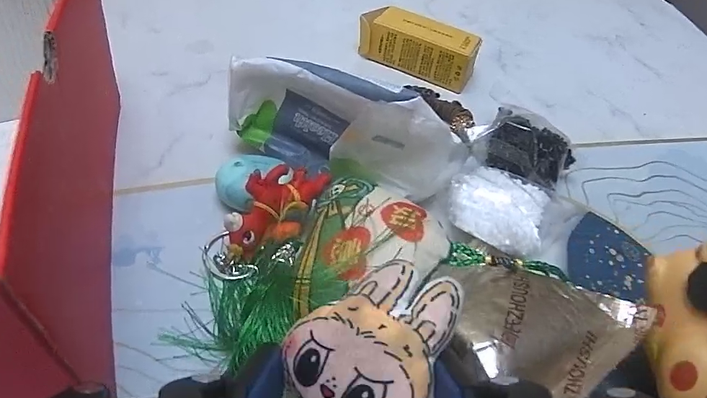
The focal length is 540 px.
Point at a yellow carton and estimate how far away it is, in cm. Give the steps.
Position in the image: (416, 46)
Edge pixels: (359, 24), (474, 67)
Apparent span = √((474 - 359)² + (67 - 24)²) = 123 px
True span ≈ 8.1 cm
Depth = focal length · true span / apparent span = 540 · 8.1 / 123 = 35.6 cm
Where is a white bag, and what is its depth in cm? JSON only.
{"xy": [341, 120], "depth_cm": 24.7}
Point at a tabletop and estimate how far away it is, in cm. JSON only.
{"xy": [622, 42], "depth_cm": 44.1}
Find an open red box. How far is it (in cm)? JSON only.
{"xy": [60, 200], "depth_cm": 16.5}
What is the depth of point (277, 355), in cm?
14.3
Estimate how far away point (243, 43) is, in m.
0.357
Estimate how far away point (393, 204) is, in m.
0.212
